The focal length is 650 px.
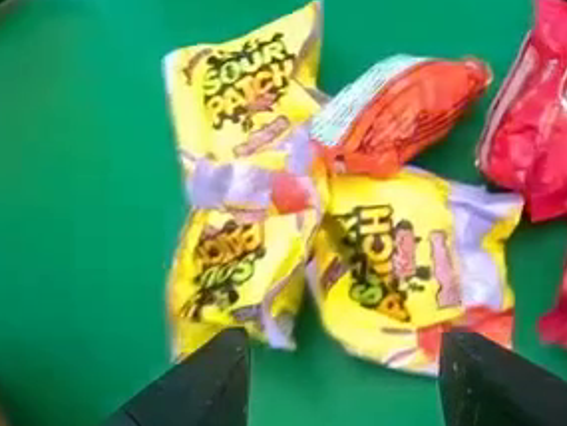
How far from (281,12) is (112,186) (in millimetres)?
104

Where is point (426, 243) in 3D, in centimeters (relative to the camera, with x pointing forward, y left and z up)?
(19.5, -4.3, -0.9)

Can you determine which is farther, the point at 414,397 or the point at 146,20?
the point at 146,20

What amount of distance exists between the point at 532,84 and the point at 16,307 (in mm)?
202

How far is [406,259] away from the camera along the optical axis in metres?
0.19

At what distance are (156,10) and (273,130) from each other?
0.360 ft

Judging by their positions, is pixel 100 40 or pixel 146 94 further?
pixel 100 40

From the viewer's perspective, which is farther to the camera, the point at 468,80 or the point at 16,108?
the point at 16,108

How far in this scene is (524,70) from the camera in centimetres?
22.9

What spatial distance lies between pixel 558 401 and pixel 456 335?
2.5cm

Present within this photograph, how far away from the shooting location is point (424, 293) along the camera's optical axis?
19.1 centimetres

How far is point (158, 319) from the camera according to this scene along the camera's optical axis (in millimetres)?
225

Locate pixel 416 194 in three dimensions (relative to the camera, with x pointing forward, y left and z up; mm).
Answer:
(201, -41, 6)

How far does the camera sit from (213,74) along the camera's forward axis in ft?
0.81

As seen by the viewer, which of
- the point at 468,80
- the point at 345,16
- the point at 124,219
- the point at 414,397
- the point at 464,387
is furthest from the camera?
the point at 345,16

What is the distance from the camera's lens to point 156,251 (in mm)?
239

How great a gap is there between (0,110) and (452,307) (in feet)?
0.73

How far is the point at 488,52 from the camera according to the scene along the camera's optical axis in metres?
0.25

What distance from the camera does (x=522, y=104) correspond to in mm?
212

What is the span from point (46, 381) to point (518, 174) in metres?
0.17

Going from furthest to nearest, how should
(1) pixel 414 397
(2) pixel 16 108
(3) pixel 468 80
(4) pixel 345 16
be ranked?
(2) pixel 16 108, (4) pixel 345 16, (3) pixel 468 80, (1) pixel 414 397

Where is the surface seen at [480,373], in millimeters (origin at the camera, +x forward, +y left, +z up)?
(86, -26, -22)

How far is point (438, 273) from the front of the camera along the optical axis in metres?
0.19
